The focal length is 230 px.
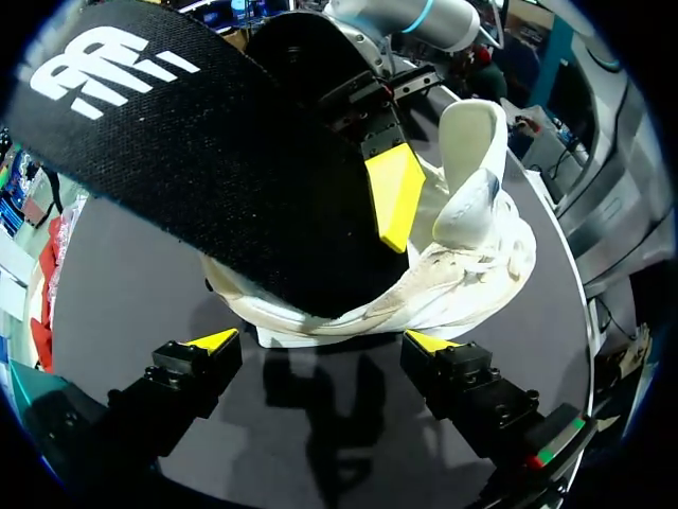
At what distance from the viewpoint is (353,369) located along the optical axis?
167 mm

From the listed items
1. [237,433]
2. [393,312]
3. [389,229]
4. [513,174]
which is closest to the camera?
[389,229]

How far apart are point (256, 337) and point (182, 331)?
8.3 centimetres

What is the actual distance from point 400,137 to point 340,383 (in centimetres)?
17.6

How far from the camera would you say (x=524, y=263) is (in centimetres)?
13.5

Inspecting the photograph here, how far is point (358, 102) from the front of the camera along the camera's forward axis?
105 mm

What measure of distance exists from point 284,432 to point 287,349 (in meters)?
0.076

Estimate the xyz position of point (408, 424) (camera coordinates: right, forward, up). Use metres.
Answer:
(0.065, 0.141, -0.145)

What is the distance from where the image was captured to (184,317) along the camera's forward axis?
184mm

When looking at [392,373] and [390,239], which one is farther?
[392,373]

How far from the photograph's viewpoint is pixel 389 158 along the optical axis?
0.085 m

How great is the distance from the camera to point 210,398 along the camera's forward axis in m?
0.064

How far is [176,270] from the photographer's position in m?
0.207

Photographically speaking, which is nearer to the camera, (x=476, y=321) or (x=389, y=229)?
(x=389, y=229)

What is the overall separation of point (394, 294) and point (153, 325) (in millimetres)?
244

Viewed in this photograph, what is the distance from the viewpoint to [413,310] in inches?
4.59

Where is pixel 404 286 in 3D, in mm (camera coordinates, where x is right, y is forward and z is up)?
(35, 104, -16)

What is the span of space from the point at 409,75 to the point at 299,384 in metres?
0.236

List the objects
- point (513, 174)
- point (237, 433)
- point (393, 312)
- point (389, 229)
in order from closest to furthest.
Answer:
point (389, 229) → point (393, 312) → point (237, 433) → point (513, 174)

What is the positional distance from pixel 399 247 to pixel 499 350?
0.194 m

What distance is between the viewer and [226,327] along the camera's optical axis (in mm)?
182

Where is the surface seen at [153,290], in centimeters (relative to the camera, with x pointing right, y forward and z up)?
(-20.6, 19.6, -4.2)

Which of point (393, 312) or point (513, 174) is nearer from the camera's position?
point (393, 312)
